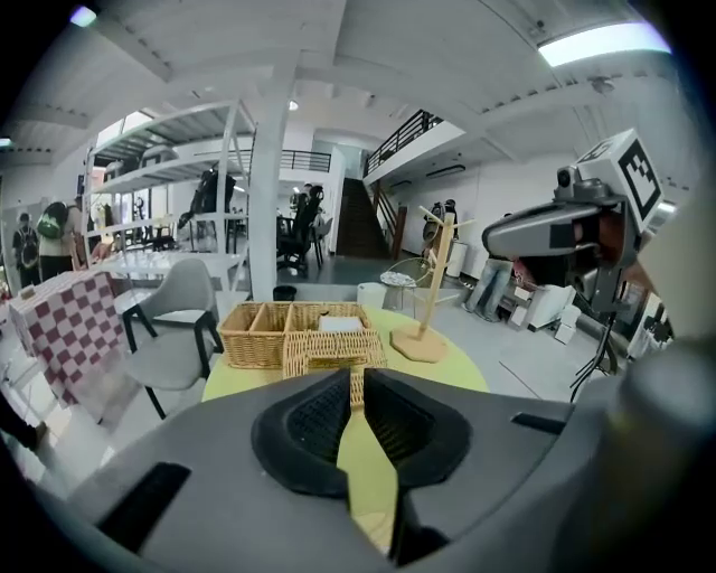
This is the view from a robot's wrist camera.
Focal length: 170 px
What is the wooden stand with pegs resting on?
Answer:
The yellow-green round table.
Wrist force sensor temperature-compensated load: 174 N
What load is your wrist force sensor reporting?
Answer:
My wrist force sensor is reporting 174 N.
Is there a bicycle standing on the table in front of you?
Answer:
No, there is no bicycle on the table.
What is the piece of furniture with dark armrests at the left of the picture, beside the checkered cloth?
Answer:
It is a grey chair with dark arms and legs.
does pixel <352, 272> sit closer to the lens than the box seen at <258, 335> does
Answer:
no
